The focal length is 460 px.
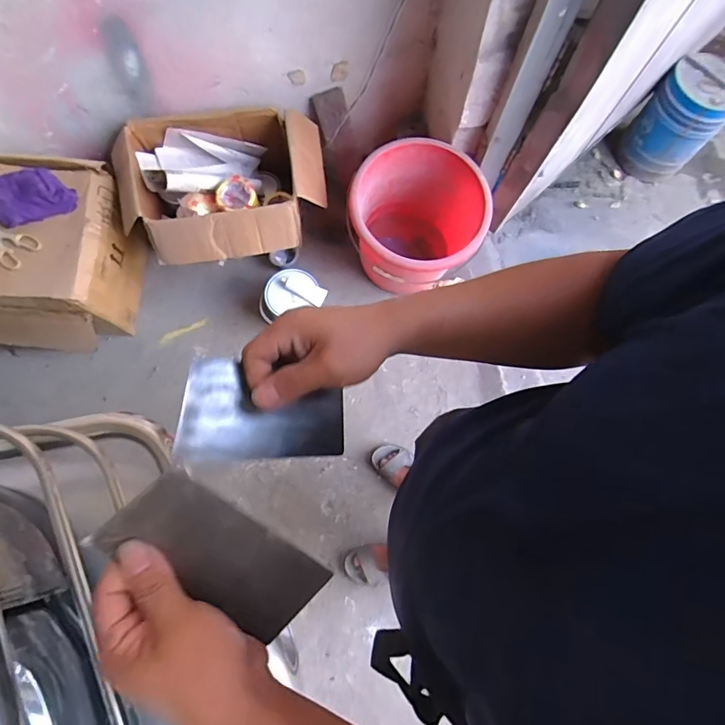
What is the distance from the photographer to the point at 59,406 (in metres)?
1.331

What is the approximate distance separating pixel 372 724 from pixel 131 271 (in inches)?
55.02

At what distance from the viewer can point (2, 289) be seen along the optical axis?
112.6cm

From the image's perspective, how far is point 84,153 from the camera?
133.8 centimetres

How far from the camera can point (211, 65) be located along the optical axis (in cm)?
110.9

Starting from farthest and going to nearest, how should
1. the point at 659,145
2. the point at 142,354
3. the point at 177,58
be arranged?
1. the point at 659,145
2. the point at 142,354
3. the point at 177,58

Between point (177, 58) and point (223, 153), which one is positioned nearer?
point (177, 58)

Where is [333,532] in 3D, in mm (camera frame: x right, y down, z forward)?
(-81, 471, 1282)

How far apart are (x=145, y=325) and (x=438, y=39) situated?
3.863ft

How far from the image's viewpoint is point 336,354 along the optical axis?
12.94 inches

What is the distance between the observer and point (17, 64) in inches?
41.21

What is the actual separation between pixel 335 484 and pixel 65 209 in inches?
40.71

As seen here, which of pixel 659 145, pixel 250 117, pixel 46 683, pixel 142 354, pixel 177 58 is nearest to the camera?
pixel 46 683

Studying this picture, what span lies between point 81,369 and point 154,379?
0.211m

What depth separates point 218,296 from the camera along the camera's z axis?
4.872 feet

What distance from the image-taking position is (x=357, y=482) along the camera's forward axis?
1352mm

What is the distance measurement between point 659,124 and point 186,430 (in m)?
2.216

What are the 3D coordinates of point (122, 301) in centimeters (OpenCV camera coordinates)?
(-71.6, -18.1, 138.0)

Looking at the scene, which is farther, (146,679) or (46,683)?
(46,683)

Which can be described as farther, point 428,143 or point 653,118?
point 653,118

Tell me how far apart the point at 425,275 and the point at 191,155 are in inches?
29.54

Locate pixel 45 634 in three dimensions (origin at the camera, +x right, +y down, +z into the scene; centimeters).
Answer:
(-32.1, 27.5, 47.0)

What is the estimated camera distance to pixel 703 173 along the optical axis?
6.700 feet
